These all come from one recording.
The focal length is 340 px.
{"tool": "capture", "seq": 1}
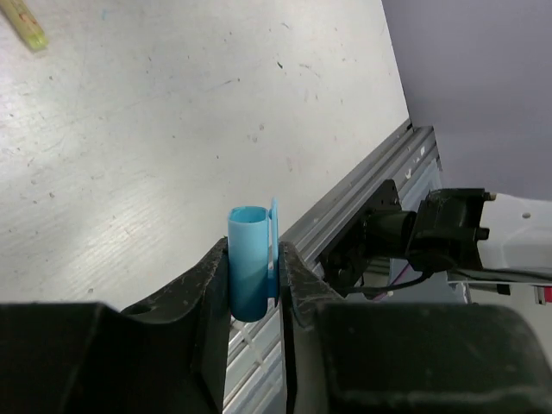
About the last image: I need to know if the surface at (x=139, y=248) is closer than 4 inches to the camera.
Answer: nope
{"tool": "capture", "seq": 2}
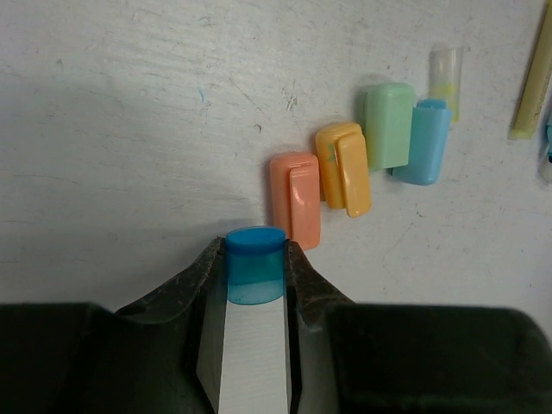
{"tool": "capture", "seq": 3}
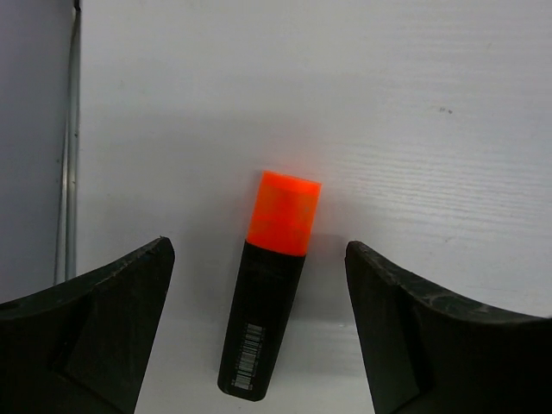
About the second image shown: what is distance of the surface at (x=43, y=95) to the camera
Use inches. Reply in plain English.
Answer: The surface at (x=43, y=95) sits about 4.8 inches away.
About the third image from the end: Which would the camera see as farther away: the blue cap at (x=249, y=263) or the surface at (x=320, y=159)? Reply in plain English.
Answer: Farther: the surface at (x=320, y=159)
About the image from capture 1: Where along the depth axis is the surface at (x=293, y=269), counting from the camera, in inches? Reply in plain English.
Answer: The camera is 4.2 inches from the surface at (x=293, y=269).
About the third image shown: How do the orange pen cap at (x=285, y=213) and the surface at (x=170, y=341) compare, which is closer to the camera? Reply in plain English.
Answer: The nearer one is the orange pen cap at (x=285, y=213).
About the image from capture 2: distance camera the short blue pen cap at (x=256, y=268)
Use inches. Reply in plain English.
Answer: Roughly 5.4 inches from the viewpoint.
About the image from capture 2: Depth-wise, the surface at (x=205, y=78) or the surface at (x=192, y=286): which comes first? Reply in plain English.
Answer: The nearer one is the surface at (x=192, y=286).
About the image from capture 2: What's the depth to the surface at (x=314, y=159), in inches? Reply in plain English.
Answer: It's about 6.1 inches away.
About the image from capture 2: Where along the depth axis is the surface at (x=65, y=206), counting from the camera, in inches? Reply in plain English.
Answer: 5.3 inches, roughly.
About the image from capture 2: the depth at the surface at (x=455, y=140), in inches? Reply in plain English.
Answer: 8.1 inches, roughly.
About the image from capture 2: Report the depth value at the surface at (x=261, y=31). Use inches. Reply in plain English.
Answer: I'd estimate 5.7 inches.
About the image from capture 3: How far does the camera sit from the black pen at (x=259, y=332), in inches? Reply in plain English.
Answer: Close to 5.8 inches.
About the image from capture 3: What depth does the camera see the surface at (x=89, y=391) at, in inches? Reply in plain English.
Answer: Somewhere near 3.3 inches.
